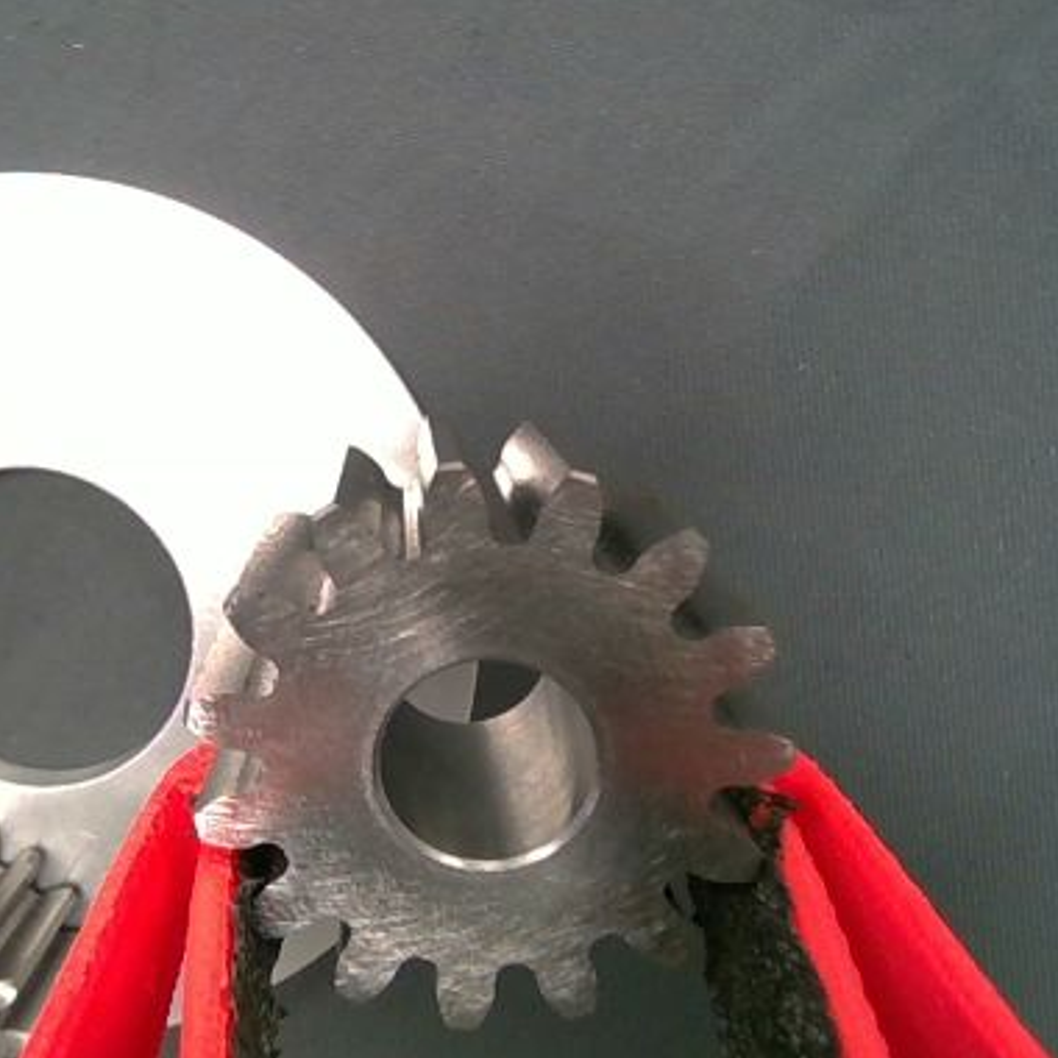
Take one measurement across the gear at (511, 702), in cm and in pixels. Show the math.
True size ≈ 4.0 cm
Endpoints: (272, 933), (689, 532)
Size in the image = √((689 − 272)² + (933 − 532)²) = 579 px
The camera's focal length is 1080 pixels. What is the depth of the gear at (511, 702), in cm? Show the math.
Distance from the camera = focal length × true size / size in the image = 1080 × 4.0 / 579 = 7.5 cm
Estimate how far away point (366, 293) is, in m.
0.16
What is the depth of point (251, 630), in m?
0.07
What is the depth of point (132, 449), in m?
0.16
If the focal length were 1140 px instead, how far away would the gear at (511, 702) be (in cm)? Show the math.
Distance from the camera = focal length × true size / size in the image = 1140 × 4.0 / 579 = 7.9 cm
